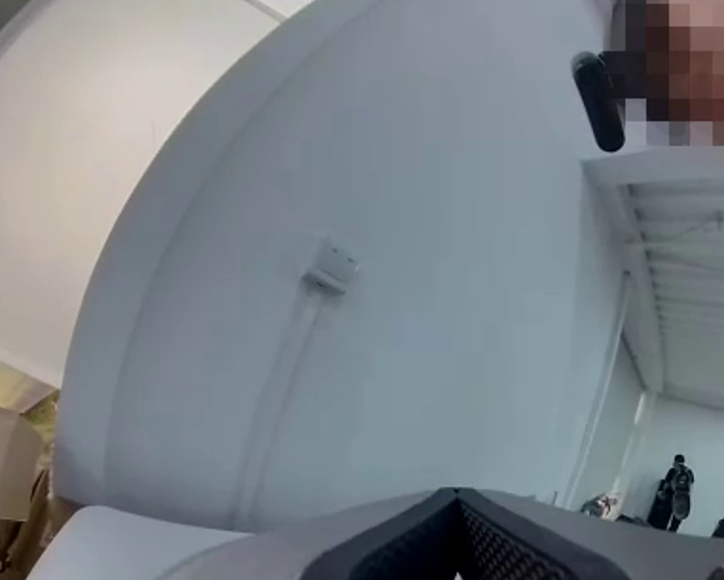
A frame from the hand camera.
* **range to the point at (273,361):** 20.8 inches
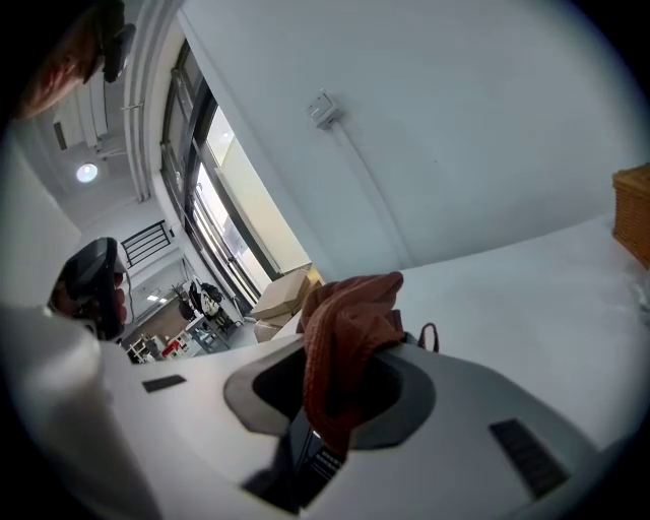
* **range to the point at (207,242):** 85.9 inches
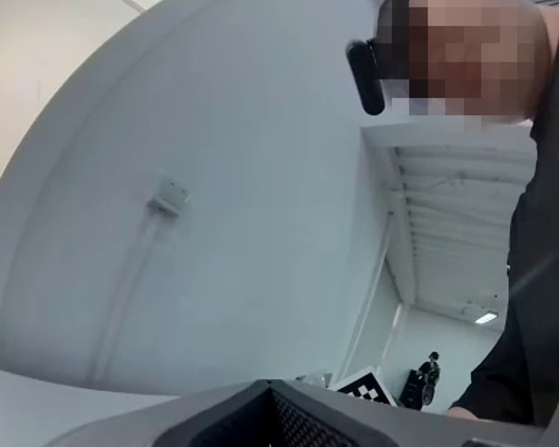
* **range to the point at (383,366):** 134.8 inches
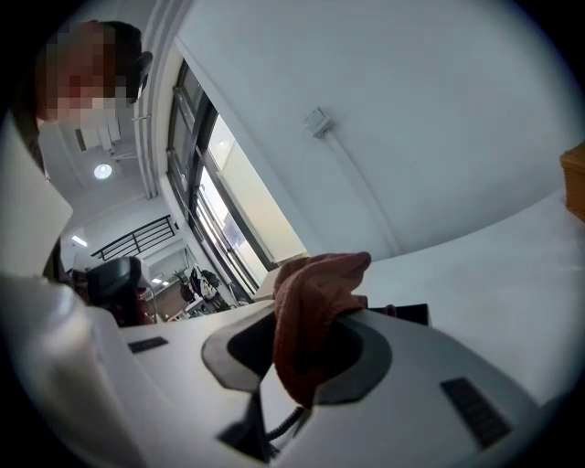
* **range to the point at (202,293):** 97.6 inches
